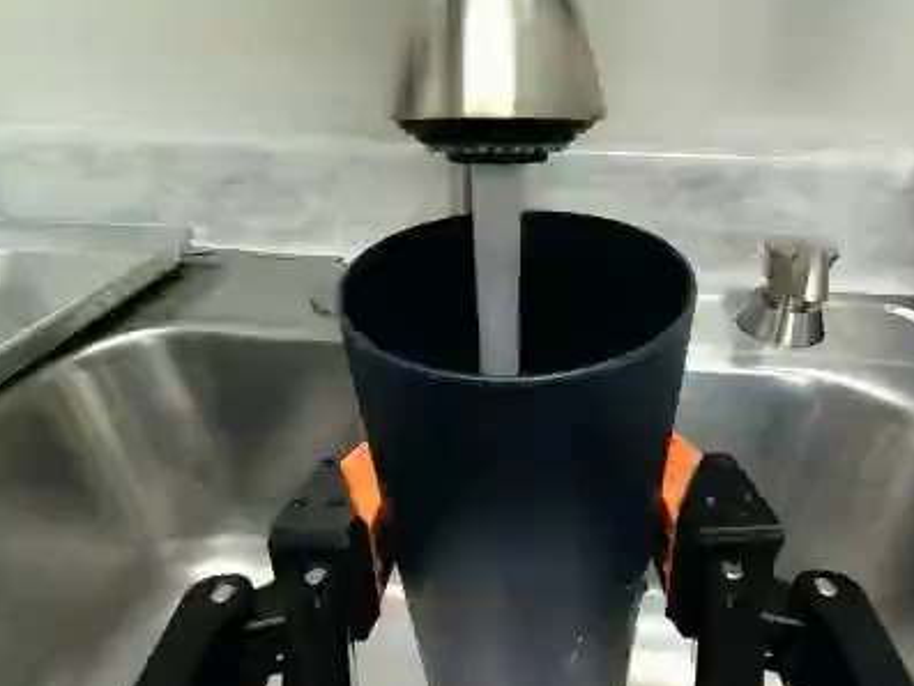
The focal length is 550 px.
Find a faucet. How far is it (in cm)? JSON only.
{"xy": [781, 314], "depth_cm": 35.0}
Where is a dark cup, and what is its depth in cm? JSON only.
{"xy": [521, 479], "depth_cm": 9.7}
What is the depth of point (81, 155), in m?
0.46
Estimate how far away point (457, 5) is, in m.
0.12
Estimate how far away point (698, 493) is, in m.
0.13
